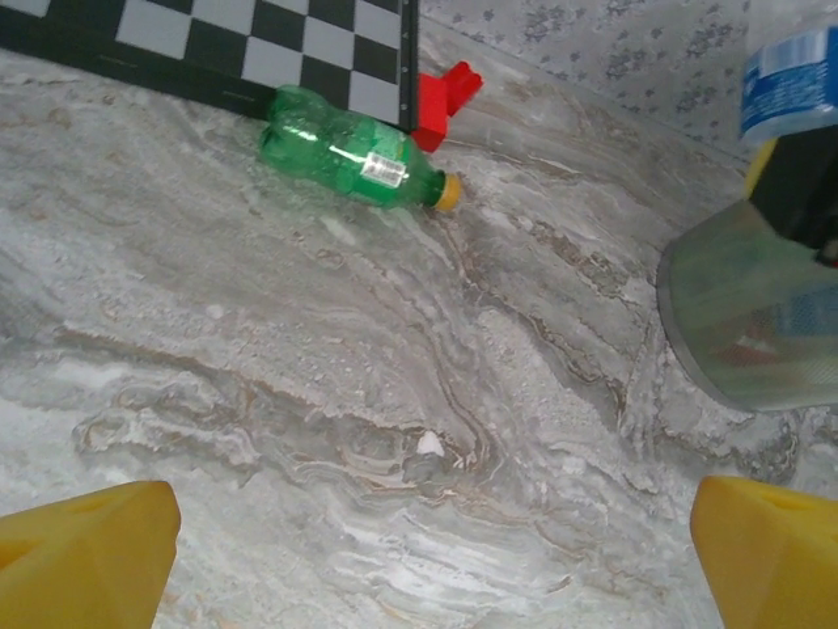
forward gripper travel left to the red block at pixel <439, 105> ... 42.1 cm
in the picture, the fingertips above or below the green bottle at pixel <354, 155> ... below
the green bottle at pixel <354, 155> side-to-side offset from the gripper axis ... 5.6 cm to the left
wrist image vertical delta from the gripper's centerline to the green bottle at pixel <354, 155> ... 1.6 cm up
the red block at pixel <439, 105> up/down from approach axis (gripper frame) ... 4.4 cm up
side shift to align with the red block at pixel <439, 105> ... 0.6 cm to the right
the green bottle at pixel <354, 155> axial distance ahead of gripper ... 31.2 cm
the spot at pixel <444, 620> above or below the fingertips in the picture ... below
